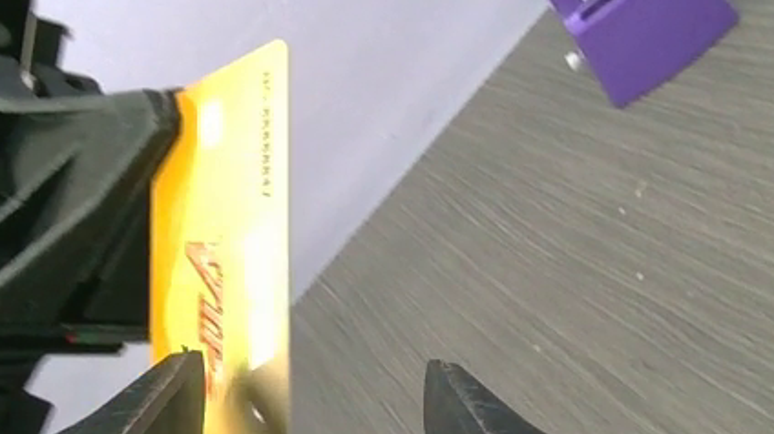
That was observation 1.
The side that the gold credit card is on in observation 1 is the left.
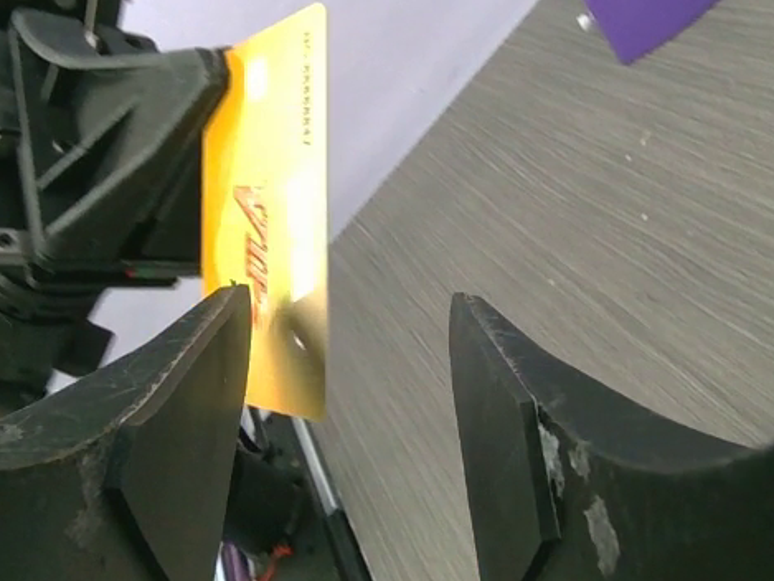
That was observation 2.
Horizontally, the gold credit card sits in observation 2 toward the left.
